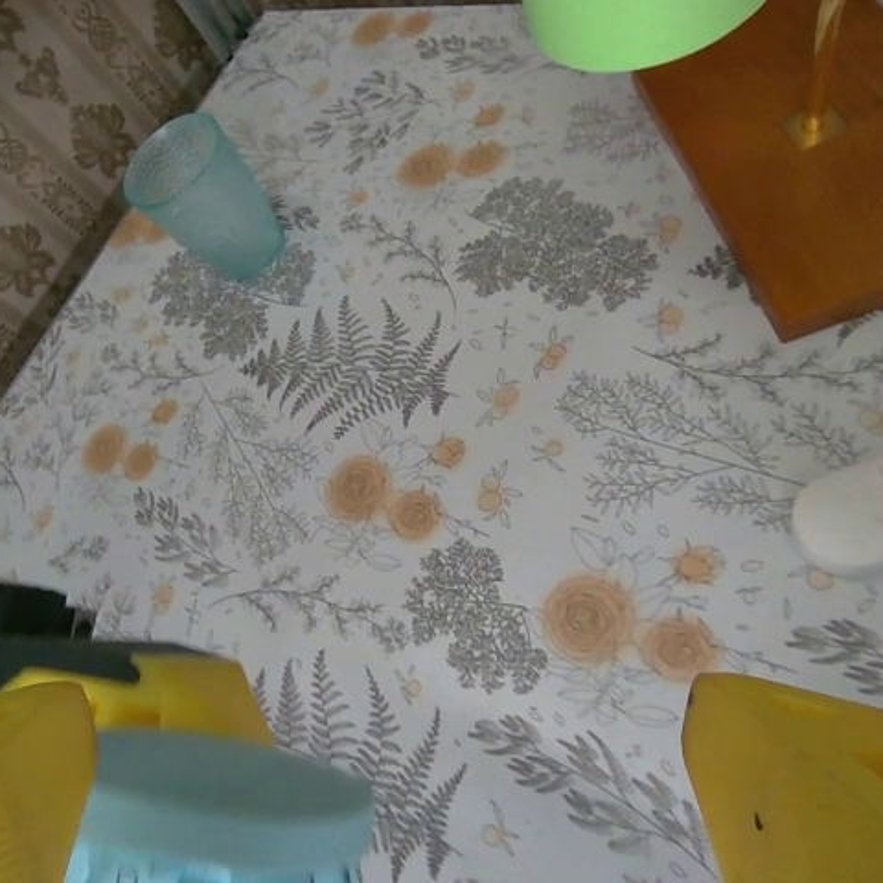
Work out how far left or right the rounded white case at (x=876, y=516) is from the claw. Give it in inches. Count right as positive.
=> 7.7
What's the along-axis gap between the gripper tips and the rounded white case? Give it in inches.
=> 6.7
